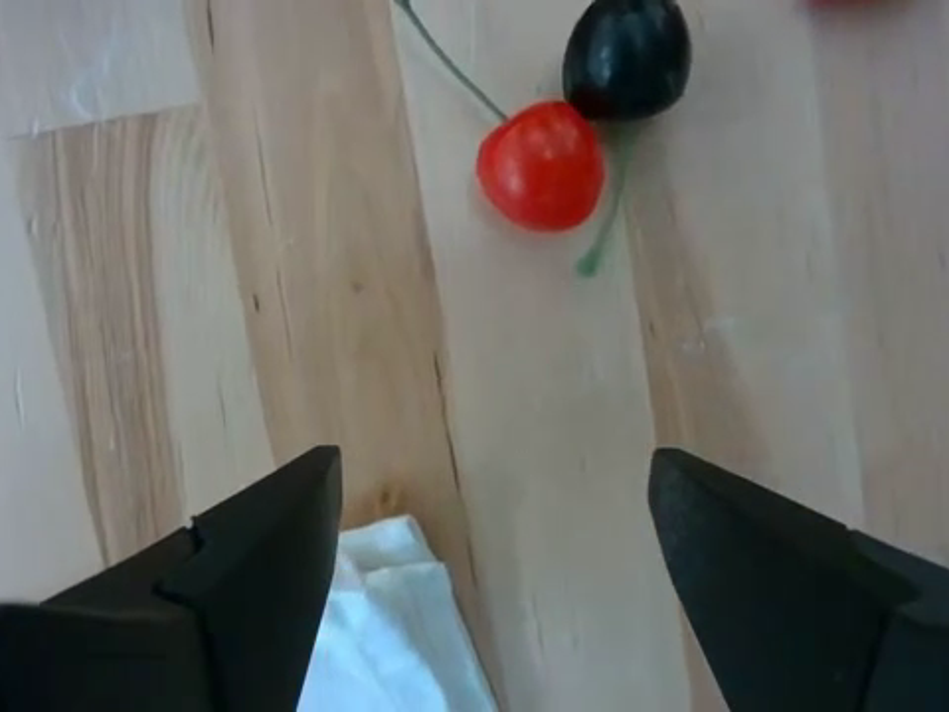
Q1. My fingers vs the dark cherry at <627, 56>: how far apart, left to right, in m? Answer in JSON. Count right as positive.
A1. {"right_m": 0.025}

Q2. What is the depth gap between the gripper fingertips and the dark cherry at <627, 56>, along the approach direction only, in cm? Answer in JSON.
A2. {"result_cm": 3.6}

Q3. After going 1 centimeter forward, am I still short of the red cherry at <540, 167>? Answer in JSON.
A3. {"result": true}

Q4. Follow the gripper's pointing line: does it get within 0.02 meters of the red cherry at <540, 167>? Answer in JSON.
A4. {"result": false}

